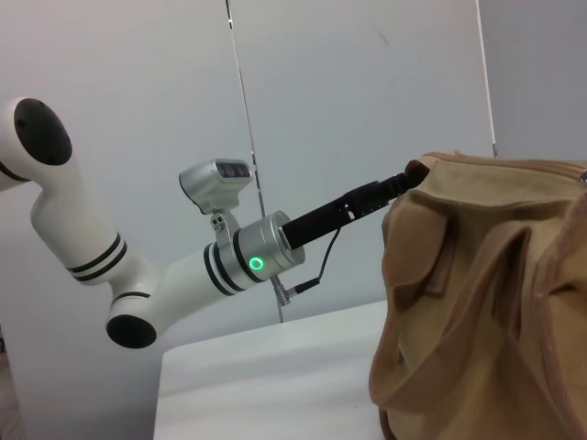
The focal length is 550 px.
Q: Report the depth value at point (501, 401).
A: 33.1 cm
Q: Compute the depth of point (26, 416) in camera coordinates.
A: 82.2 cm
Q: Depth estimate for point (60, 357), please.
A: 82.4 cm
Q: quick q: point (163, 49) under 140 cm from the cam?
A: Yep
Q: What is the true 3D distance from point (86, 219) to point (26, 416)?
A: 44.2 cm
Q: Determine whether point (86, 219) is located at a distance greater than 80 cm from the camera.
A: Nope
